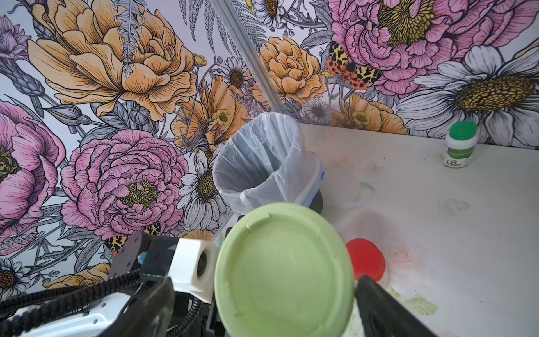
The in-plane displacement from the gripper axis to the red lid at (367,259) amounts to 183 millimetres to the right and 187 millimetres down.
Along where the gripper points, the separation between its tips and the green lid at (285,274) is 6 millimetres.
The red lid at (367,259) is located 318 millimetres from the end effector's fingertips.
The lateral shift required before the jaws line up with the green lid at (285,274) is 10 millimetres to the right.
